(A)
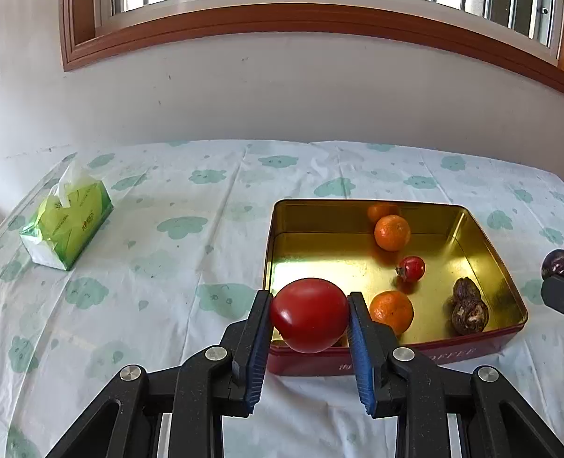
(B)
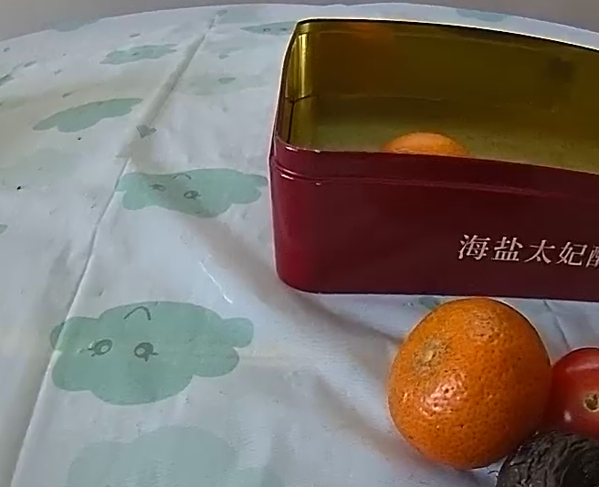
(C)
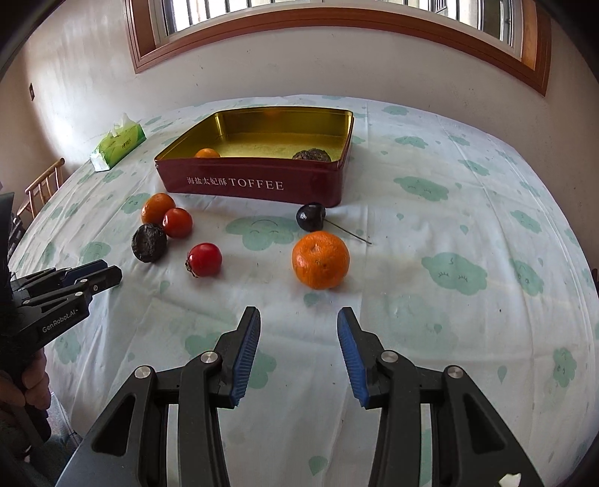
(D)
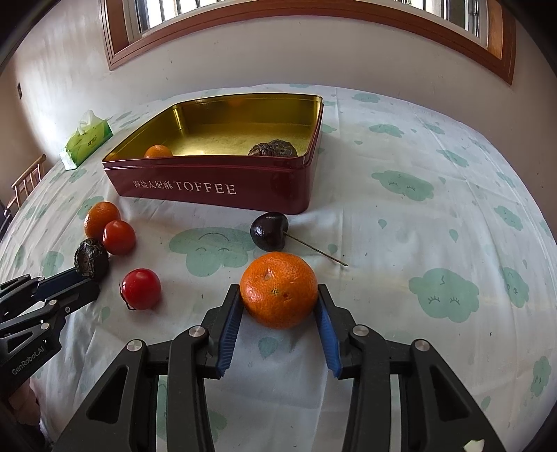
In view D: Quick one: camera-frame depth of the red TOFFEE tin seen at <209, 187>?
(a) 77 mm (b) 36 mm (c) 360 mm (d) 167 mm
d
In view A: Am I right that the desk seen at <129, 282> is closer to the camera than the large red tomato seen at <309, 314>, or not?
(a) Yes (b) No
b
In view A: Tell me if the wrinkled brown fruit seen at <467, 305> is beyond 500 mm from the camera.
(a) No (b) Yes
a
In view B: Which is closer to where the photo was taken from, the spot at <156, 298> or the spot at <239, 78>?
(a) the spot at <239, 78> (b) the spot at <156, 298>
b
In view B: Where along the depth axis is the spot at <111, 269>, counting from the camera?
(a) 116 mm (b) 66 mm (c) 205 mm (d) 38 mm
c
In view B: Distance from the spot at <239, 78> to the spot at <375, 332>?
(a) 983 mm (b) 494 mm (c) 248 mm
c
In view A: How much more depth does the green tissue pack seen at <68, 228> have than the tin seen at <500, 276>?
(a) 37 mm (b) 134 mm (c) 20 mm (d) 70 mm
d
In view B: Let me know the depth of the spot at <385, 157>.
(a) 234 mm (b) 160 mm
b
